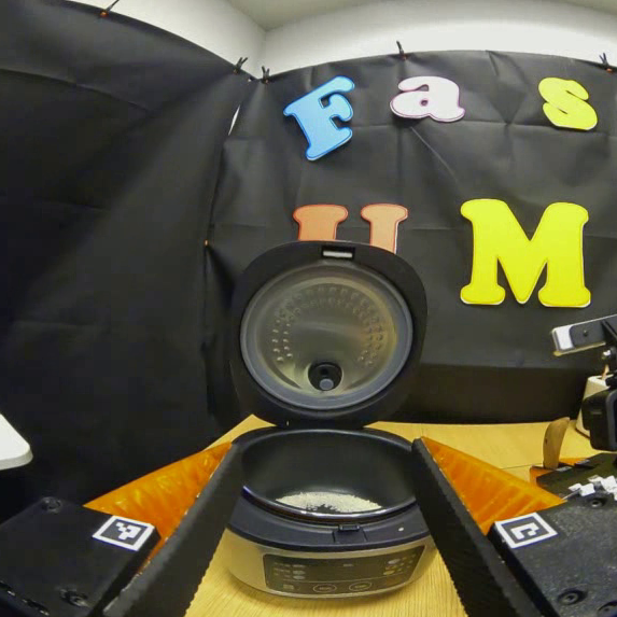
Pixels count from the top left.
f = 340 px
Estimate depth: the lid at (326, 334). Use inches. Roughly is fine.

16 in

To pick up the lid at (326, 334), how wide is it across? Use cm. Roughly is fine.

22 cm

